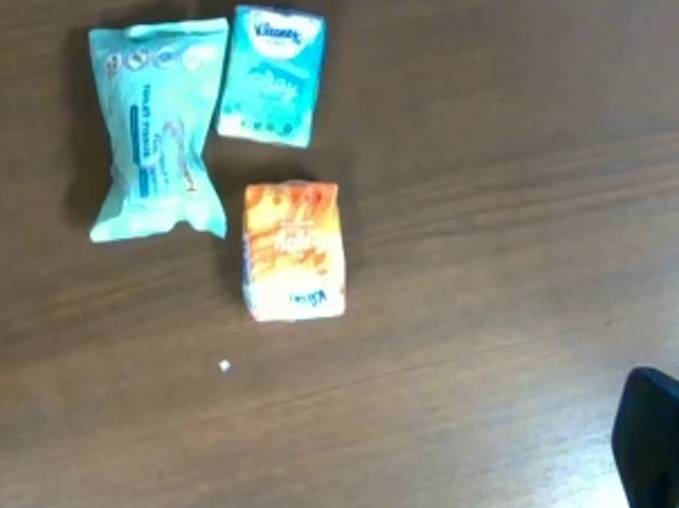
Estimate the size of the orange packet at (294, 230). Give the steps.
True size ≈ 7.5 cm
Edge pixels: (294, 183), (294, 318)
Size in the image = 318 − 183 = 135 px
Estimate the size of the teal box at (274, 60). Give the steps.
True size ≈ 7.4 cm
Edge pixels: (262, 139), (283, 11)
Size in the image = √((283 − 262)² + (139 − 11)²) = 130 px
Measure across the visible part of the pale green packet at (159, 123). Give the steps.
True size ≈ 11.5 cm
Edge pixels: (159, 25), (159, 232)
Size in the image = 232 − 25 = 207 px
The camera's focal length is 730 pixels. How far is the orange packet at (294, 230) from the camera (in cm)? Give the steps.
Distance from the camera = focal length × true size / size in the image = 730 × 7.5 / 135 = 40.6 cm
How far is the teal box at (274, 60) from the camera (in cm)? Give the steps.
Distance from the camera = focal length × true size / size in the image = 730 × 7.4 / 130 = 41.6 cm
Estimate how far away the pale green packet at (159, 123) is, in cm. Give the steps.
Distance from the camera = focal length × true size / size in the image = 730 × 11.5 / 207 = 40.6 cm
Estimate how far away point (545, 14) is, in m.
0.455
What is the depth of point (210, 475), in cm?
41.9
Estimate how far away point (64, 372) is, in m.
0.418
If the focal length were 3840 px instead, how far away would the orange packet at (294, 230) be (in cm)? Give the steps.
Distance from the camera = focal length × true size / size in the image = 3840 × 7.5 / 135 = 213.3 cm
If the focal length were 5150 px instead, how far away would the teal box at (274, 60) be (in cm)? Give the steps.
Distance from the camera = focal length × true size / size in the image = 5150 × 7.4 / 130 = 293.2 cm
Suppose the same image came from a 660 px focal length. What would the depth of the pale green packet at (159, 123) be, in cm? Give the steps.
Distance from the camera = focal length × true size / size in the image = 660 × 11.5 / 207 = 36.7 cm
